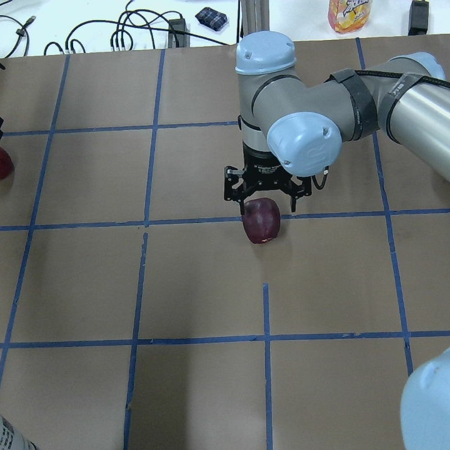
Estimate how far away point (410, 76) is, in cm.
48.4
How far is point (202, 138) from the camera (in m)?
0.978
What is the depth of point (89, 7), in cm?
128.9
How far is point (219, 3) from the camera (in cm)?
125.9
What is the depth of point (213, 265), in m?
0.849
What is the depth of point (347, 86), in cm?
50.3
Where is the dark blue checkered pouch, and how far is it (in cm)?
(208, 17), 121.8 cm
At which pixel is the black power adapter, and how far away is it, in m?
(419, 10), 1.173 m
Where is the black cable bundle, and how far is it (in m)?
(129, 16), 1.202 m
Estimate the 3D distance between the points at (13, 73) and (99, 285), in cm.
63.1
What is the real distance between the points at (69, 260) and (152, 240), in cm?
16.9
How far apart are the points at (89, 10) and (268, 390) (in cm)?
117.7
